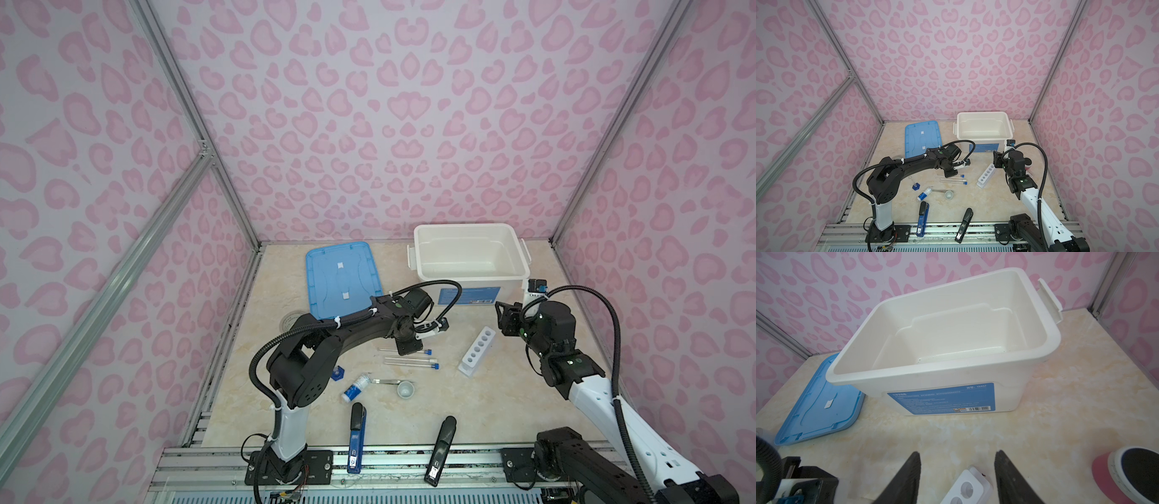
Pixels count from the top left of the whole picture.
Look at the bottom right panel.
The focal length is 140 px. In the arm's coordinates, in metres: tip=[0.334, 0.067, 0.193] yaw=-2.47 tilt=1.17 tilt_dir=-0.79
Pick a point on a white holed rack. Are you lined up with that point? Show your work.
White holed rack: at (966, 490)
Going straight down, the gripper lands at: (979, 481)
Gap right in the picture: about -0.020 m
Gap up in the picture: about -0.009 m
Picture right, in the arm's axes = (cos(yaw), sin(yaw)) = (cos(-2.47), sin(-2.47)) = (-0.783, -0.622)
Picture up, in the arm's axes = (-sin(yaw), cos(yaw)) = (0.622, -0.783)
Move = gap right * picture right + gap up * picture up = -0.020 * (-0.783, -0.622) + (-0.009) * (0.622, -0.783) = (0.010, 0.019) m
Target = tip + move = (0.334, 0.067) + (0.010, 0.019) = (0.344, 0.086) m
Length of the move = sqrt(0.010^2 + 0.019^2) = 0.021 m
Lined up (within 0.02 m)? 0.021 >= 0.02, so no
